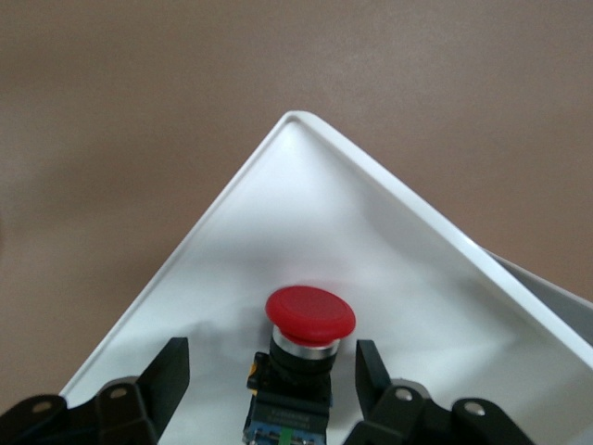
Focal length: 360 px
<question>I want to know how far the red-capped button is from the camera. Give it in cm. Number only. If something is missing from the image, reply 'null'.</question>
<answer>15</answer>
<question>Could you estimate how far the point at (392,74) is from the camera, in cm? Number only.</question>
<answer>29</answer>
<question>need distance the point at (318,253) to the point at (309,357)
Give it in cm. Number only.</question>
<answer>4</answer>
